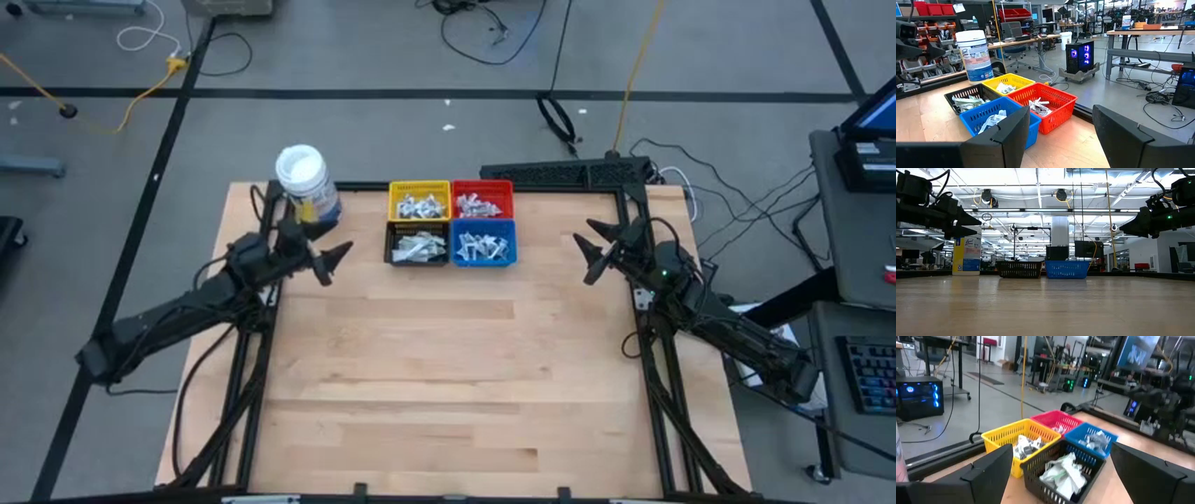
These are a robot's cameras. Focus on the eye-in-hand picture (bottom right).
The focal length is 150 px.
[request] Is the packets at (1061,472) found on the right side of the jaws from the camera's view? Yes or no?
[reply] yes
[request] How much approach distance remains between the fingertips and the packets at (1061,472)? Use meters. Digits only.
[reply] 0.14
